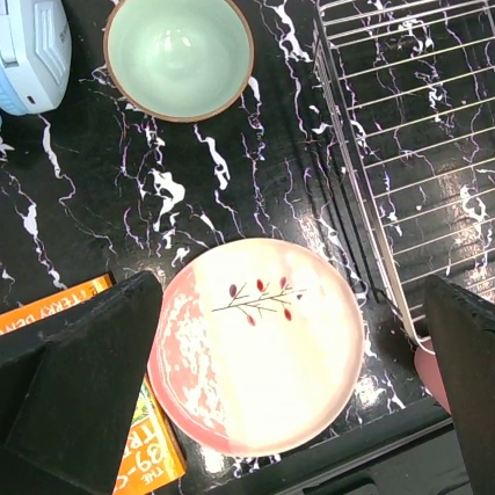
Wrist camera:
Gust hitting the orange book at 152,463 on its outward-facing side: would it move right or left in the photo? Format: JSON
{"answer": "right"}
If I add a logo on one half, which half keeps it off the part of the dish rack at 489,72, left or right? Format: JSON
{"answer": "left"}
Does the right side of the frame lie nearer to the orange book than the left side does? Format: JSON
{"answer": "no"}
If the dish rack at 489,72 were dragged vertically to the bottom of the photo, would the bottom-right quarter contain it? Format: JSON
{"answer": "yes"}
